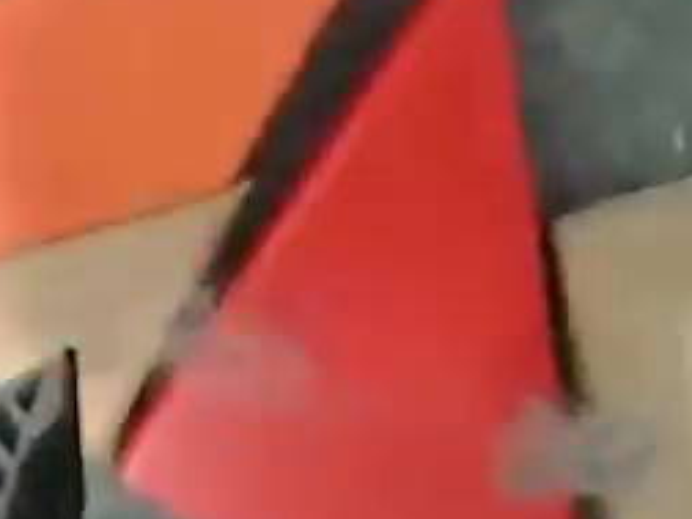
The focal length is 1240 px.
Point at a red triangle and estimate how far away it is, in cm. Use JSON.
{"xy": [341, 465], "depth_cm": 13.5}
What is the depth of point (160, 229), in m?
0.126
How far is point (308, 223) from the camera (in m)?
0.126
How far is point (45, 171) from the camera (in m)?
0.124
